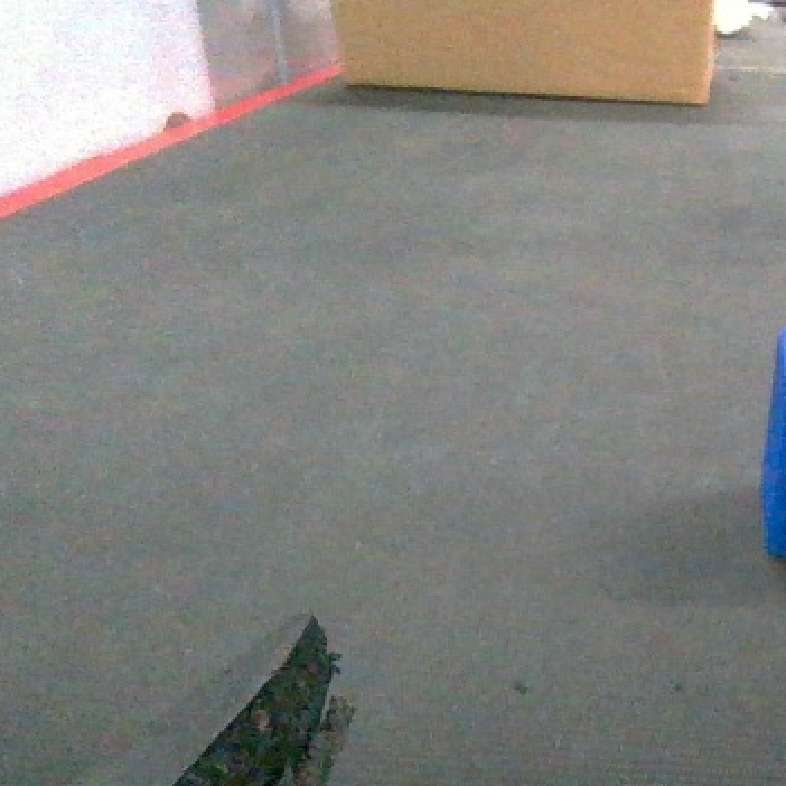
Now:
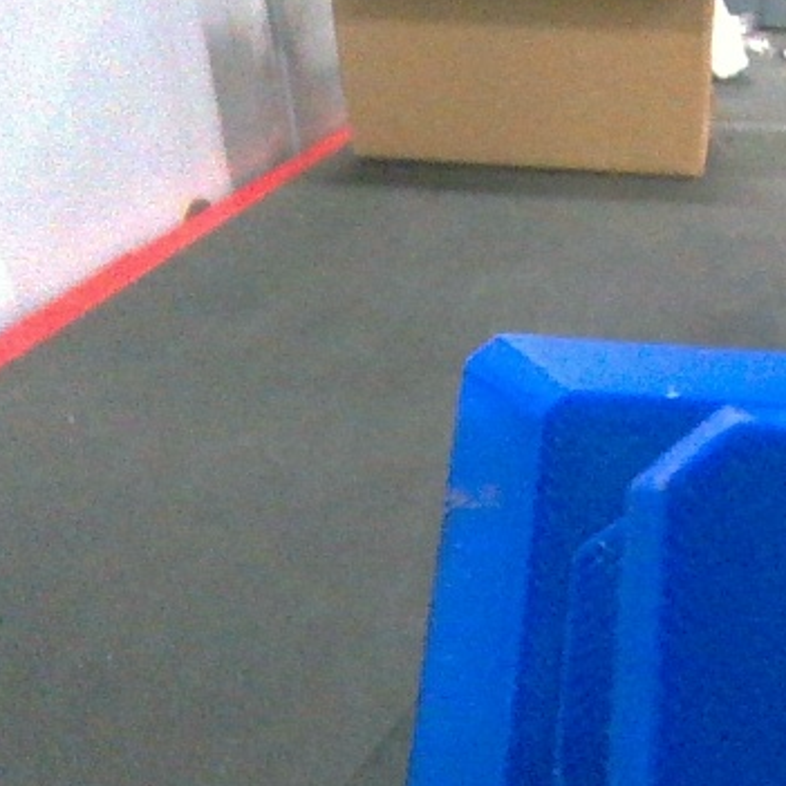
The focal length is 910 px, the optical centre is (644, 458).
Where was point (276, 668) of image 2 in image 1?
[231, 490]
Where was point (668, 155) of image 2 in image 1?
[671, 81]
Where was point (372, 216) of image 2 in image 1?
[361, 129]
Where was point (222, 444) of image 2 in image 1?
[187, 303]
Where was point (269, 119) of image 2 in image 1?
[256, 42]
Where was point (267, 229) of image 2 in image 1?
[250, 138]
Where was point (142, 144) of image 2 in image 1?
[116, 41]
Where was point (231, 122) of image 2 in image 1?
[215, 36]
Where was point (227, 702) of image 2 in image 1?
[172, 519]
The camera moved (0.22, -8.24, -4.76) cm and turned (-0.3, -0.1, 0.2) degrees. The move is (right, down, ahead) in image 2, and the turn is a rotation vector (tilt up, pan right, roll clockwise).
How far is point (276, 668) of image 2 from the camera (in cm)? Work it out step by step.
Same point in image 1: (231, 490)
Lens distortion: small
Without the rotation = (231, 490) rotated by (0.3, 0.1, -0.2) degrees = (233, 487)
Parallax in y = 487 - 668 = -181 px
Pixels from centre = 487 - 458 = 29 px
Depth = (focal length × move down - pixels from centre × move ahead) / parallax = (910 × (-8.24) - 29 × (-4.76)) / (-181) = (-7498.4 - (-138.04)) / (-181) = -7360.36 / (-181) = 40.7 cm
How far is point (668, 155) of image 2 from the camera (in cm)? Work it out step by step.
Same point in image 1: (671, 81)
Lens distortion: small
Without the rotation = (671, 81) rotated by (0.3, 0.1, -0.2) degrees = (671, 75)
Parallax in y = 75 - 155 = -80 px
Pixels from centre = 75 - 458 = -383 px
Depth = (focal length × move down - pixels from centre × move ahead) / parallax = (910 × (-8.24) - (-383) × (-4.76)) / (-80) = (-7498.4 - 1823.08) / (-80) = -9321.48 / (-80) = 116.5 cm
